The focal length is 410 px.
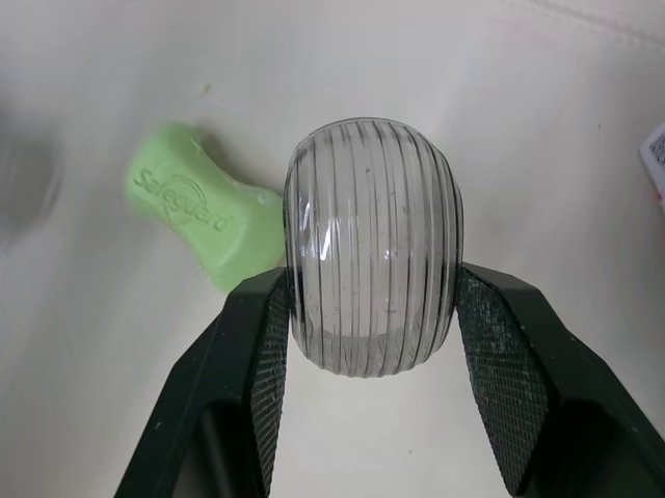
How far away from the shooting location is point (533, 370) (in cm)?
6.3

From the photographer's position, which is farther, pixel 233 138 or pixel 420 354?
pixel 233 138

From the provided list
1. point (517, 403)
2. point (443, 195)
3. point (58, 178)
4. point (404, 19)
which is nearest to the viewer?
point (517, 403)

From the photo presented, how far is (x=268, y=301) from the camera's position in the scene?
7.9 centimetres

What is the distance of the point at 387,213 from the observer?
8.9 cm

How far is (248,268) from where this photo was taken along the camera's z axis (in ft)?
0.62

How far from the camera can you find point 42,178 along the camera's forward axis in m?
0.26

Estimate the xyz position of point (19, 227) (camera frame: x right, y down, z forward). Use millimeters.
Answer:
(-207, -15, 264)

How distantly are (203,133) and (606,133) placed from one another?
0.18 m

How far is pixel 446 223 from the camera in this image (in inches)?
3.65

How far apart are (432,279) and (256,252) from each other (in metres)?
0.11

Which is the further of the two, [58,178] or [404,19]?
[58,178]

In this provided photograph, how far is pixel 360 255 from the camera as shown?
8.9 centimetres

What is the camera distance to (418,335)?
3.82 inches

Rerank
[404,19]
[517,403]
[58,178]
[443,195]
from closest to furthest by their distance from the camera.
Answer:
[517,403]
[443,195]
[404,19]
[58,178]

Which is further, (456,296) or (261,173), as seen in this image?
(261,173)

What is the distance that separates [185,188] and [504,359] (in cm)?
16.7

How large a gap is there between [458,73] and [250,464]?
15.7cm

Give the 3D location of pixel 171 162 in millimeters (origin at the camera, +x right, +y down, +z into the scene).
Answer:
(-78, -42, 195)

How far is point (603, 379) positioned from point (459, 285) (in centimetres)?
4.1

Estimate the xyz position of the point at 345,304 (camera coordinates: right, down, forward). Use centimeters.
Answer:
(0.2, 1.2, 9.2)

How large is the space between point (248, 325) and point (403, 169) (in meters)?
0.05

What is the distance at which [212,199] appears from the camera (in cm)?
19.4
